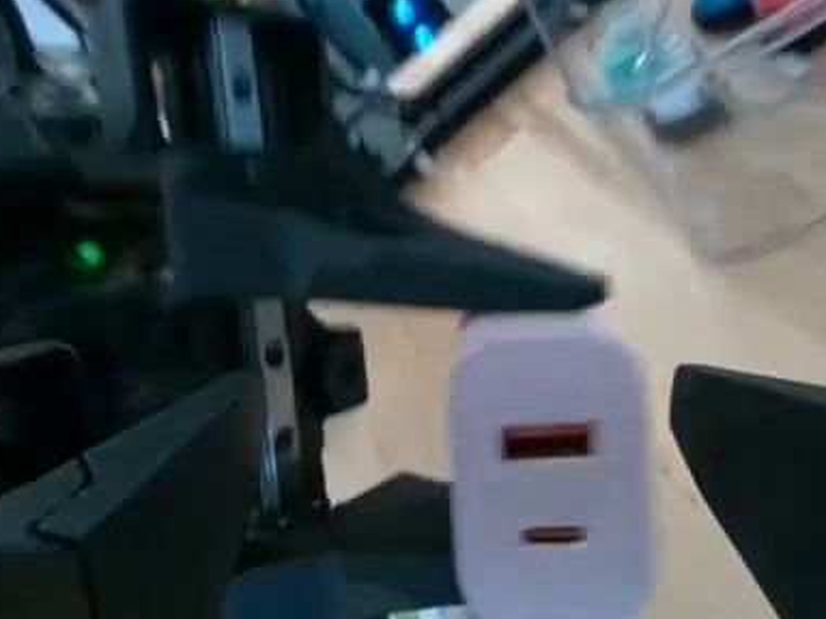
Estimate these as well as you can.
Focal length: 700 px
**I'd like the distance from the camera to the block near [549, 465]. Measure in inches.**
3.9 in.

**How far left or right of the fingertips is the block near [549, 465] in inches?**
0.4 in right.

